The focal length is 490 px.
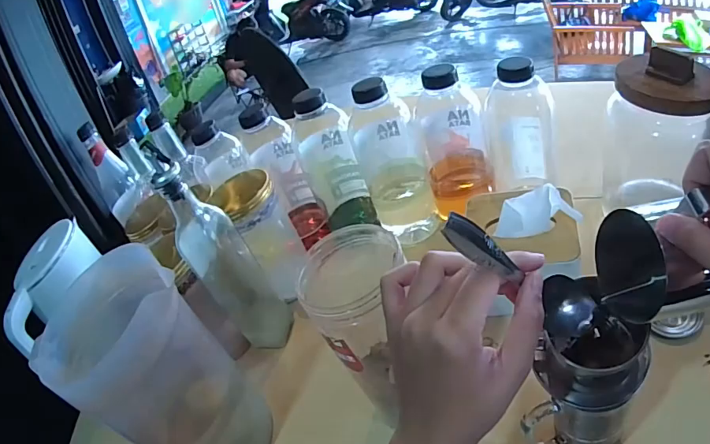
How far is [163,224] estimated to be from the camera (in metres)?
0.634

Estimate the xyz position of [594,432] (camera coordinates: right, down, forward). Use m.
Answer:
(0.196, 0.175, 0.340)

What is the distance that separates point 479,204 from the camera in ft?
1.802

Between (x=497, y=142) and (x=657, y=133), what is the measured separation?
0.193m

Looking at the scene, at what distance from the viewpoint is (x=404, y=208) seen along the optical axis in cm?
65.9

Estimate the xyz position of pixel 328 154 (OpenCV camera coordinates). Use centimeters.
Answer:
(-4.1, -9.6, 69.3)

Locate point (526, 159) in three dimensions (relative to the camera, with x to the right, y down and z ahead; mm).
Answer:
(225, -89, 623)

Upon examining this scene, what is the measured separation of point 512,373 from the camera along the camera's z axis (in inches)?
9.35

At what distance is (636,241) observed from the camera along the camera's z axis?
269 mm

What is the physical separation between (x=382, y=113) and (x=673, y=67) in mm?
340

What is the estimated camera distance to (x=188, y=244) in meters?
0.527

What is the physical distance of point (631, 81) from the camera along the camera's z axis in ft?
1.452

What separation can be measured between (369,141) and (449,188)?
130mm

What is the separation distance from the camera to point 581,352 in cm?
31.9

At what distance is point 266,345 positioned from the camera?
613mm
